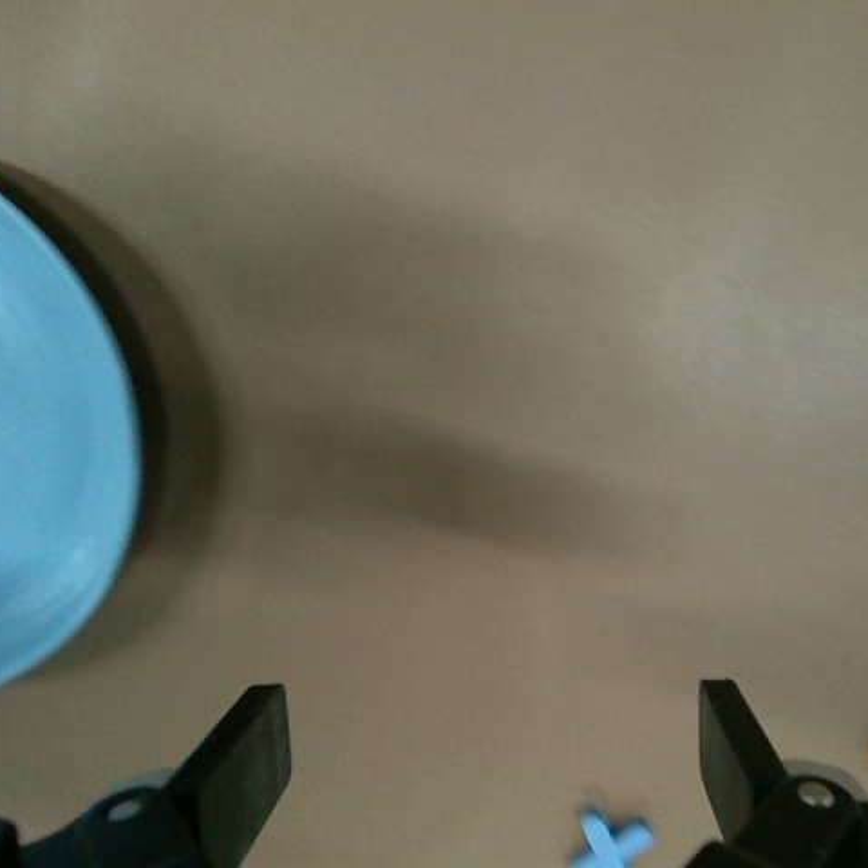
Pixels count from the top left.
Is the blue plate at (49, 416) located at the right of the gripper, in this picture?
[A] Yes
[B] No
[B] No
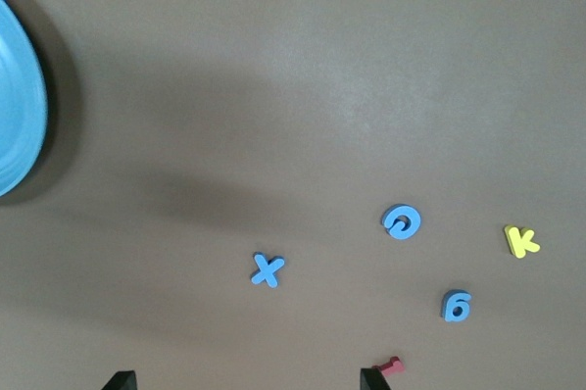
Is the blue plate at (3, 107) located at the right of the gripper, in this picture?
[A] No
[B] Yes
[A] No
